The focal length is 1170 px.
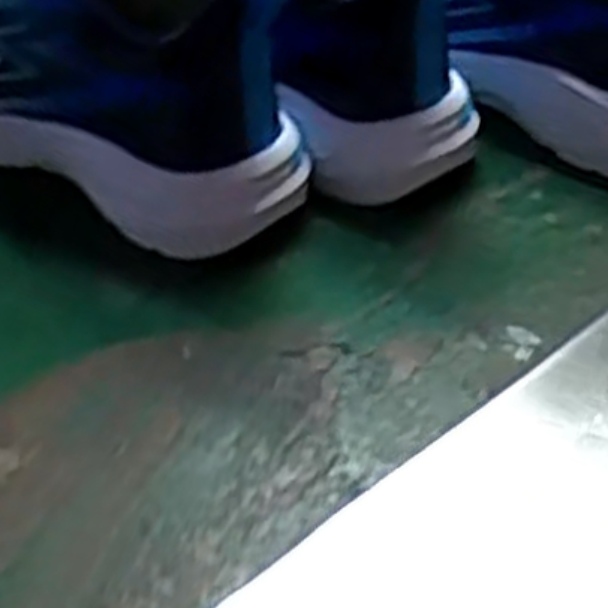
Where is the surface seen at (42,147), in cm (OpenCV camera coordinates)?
(-10.9, -6.6, 49.9)

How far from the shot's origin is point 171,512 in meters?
0.358

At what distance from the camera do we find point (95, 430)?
0.390 meters

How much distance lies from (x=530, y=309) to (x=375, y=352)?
6.2 cm

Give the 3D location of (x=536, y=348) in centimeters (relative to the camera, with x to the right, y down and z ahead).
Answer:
(8.1, 1.6, 40.6)

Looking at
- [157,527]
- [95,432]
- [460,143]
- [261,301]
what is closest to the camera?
[157,527]

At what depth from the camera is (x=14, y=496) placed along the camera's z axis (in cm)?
36.6

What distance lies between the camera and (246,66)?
1.432ft

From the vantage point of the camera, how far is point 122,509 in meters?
0.361

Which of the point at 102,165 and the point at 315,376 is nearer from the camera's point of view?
the point at 315,376

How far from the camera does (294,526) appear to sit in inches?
13.74

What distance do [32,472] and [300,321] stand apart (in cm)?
10.8

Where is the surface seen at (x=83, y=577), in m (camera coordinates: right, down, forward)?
(-0.061, 0.076, 0.339)

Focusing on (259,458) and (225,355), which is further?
(225,355)

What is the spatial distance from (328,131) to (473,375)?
131 mm

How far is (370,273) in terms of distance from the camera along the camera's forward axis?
1.482ft

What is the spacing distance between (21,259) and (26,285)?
1.8cm

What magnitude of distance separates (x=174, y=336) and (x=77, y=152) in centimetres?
9.9

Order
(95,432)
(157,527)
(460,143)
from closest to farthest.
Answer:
1. (157,527)
2. (95,432)
3. (460,143)

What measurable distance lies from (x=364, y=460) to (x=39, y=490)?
0.325ft

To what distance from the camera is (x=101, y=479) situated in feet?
1.223

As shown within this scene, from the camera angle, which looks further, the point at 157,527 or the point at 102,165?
the point at 102,165

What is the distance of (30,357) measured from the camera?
0.418 metres
